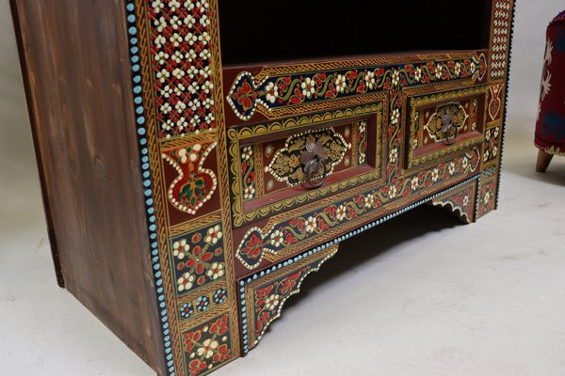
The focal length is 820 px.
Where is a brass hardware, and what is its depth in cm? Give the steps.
Pixel: (314, 164)
Endpoints: (313, 142), (315, 187)
Apparent span = √((315 − 313)² + (187 − 142)²) = 45 px
Physical span ≈ 8.5 cm
Distance = focal length × physical span / apparent span = 820 × 8.5 / 45 = 154.9 cm
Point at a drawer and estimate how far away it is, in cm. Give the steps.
Pixel: (288, 152)
Endpoints: (232, 184), (380, 132)
Apparent span = √((380 − 232)² + (184 − 132)²) = 157 px
Physical span ≈ 29.1 cm
Distance = focal length × physical span / apparent span = 820 × 29.1 / 157 = 152.0 cm
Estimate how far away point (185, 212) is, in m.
1.332
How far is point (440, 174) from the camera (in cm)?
187.5
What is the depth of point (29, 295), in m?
1.702
